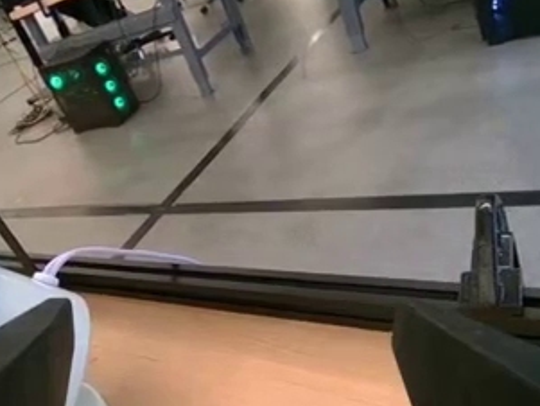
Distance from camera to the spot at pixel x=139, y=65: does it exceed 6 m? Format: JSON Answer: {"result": false}
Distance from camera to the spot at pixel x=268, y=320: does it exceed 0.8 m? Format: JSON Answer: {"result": false}
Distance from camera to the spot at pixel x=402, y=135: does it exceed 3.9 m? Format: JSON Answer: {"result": false}
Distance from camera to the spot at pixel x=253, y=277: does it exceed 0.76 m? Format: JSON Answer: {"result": false}
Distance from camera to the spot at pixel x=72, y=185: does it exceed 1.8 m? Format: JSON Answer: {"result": true}
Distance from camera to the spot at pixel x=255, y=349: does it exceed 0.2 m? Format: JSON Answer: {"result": true}
